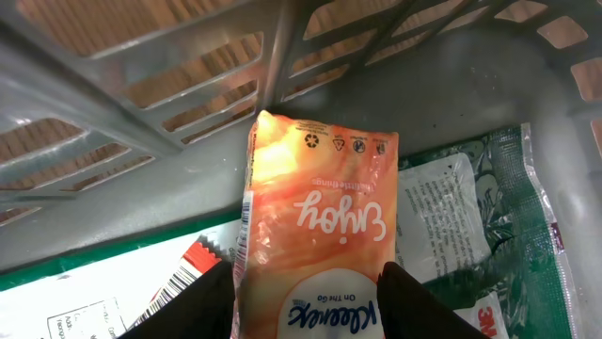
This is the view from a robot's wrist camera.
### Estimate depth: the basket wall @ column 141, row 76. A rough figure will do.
About 2 inches

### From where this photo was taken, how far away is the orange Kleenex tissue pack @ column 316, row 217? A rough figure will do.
About 4 inches

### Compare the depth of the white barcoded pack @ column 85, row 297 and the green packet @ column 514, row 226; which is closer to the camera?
The white barcoded pack

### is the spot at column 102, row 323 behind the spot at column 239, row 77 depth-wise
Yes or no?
Yes

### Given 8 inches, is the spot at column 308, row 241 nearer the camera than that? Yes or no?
Yes

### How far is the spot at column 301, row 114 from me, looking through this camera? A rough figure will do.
About 5 inches

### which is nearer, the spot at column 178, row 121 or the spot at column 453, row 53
The spot at column 178, row 121

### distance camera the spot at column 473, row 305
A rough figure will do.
About 6 inches

